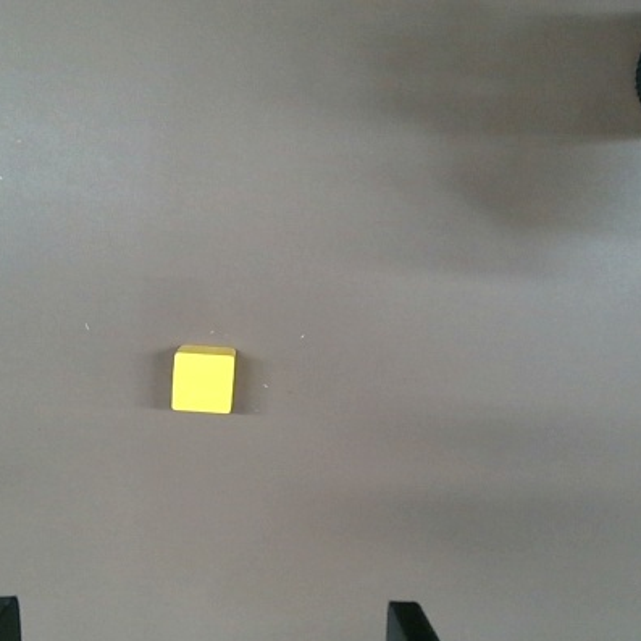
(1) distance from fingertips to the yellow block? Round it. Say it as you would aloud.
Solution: Fourteen inches
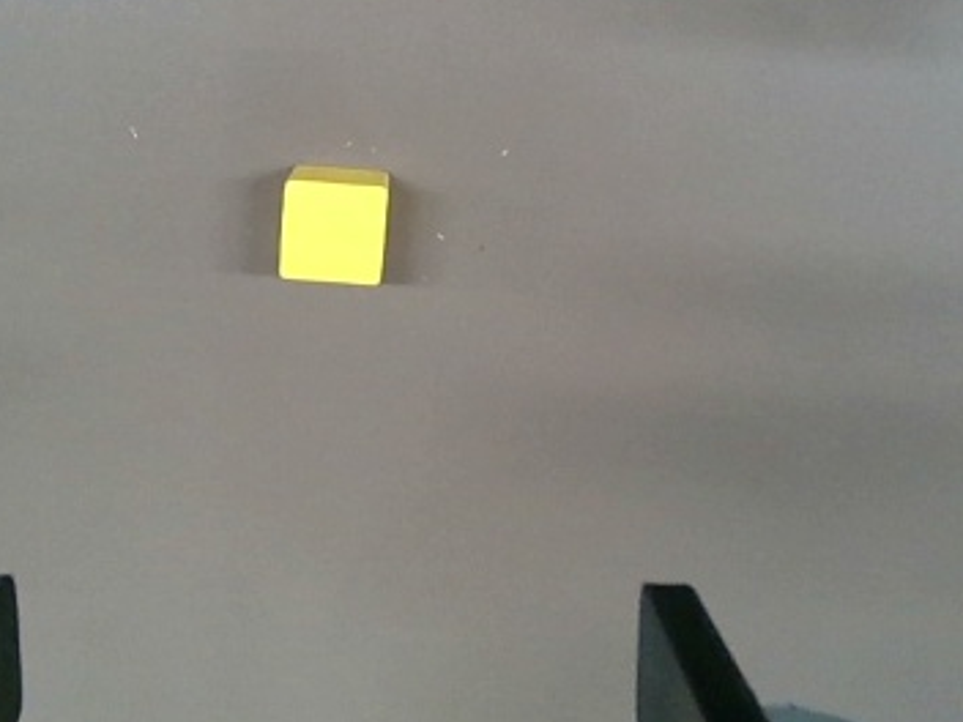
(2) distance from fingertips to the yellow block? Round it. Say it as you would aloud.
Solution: Fourteen inches
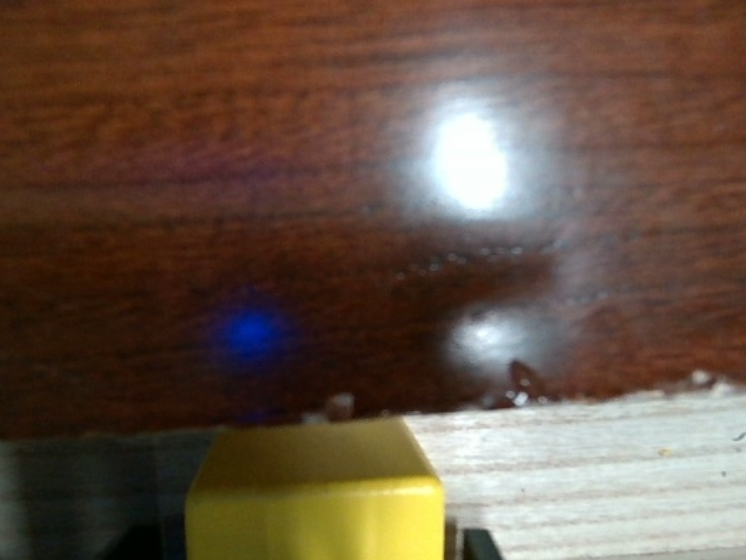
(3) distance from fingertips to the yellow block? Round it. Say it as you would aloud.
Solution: Three inches
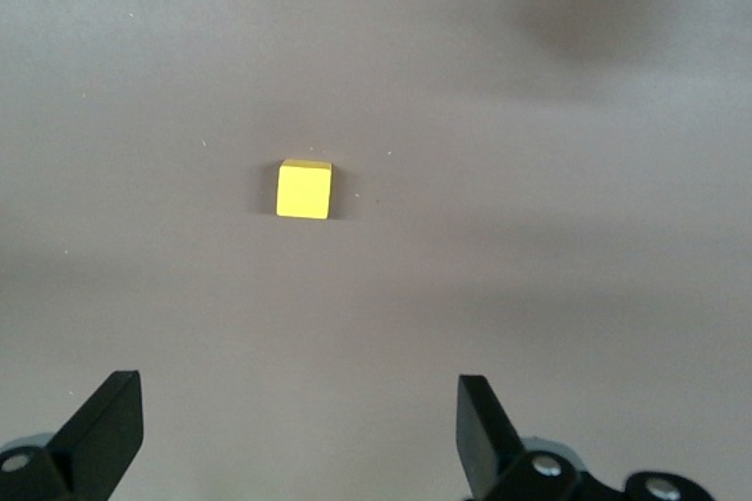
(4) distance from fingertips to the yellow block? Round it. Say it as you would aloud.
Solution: Fourteen inches
